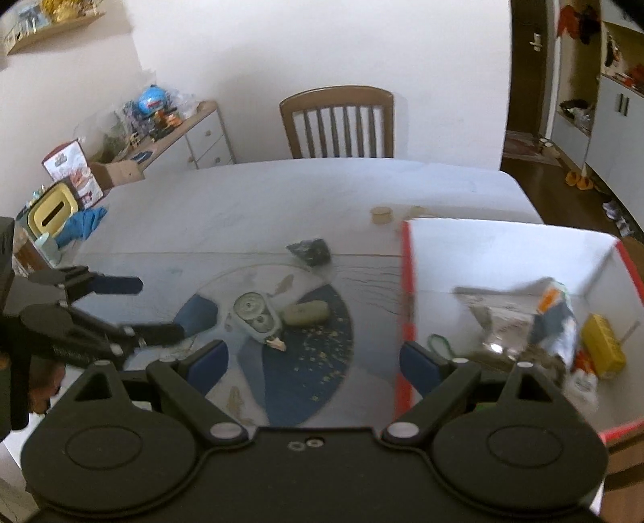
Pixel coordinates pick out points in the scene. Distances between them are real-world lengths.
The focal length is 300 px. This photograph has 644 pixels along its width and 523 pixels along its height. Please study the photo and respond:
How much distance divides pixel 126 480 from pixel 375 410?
0.864 ft

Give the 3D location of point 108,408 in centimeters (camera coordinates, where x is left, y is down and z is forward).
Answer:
(5.0, 3.2, 5.5)

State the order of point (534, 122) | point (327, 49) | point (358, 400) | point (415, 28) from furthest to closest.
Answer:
point (534, 122) → point (327, 49) → point (415, 28) → point (358, 400)

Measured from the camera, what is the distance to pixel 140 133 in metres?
1.012

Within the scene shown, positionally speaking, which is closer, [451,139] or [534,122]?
[451,139]

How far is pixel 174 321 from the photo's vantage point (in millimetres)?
379

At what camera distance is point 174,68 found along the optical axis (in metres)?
1.022

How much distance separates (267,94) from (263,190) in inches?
32.19

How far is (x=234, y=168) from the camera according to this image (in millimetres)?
661

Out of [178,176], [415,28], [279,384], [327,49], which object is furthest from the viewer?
[327,49]

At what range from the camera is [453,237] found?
27.9cm

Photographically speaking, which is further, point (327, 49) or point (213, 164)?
point (213, 164)

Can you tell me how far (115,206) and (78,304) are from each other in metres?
0.364

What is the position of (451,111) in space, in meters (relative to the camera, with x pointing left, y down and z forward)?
(-0.565, -0.681, 1.024)

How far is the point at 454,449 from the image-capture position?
0.048 m

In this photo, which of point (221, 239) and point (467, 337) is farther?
point (221, 239)

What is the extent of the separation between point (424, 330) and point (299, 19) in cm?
118.1

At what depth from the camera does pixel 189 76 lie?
1.055 m

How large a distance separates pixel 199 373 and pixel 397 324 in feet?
0.864

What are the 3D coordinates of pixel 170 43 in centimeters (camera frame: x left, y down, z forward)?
(64.8, -103.6, 92.2)

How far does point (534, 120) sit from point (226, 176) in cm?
301.6

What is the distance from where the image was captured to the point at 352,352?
1.023ft

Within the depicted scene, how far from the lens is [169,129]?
3.230 ft
